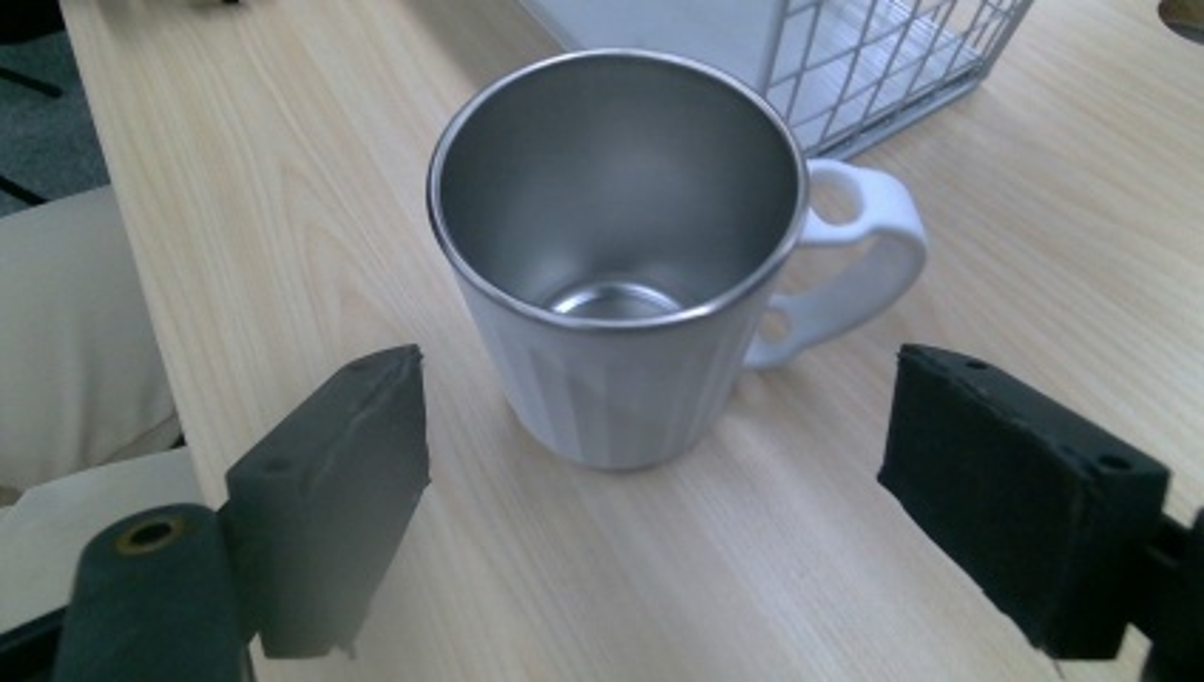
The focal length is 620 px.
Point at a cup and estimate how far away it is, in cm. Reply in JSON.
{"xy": [620, 177], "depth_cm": 19.4}
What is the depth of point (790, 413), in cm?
21.7
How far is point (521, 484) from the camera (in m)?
0.207
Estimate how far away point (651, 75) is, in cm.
16.4
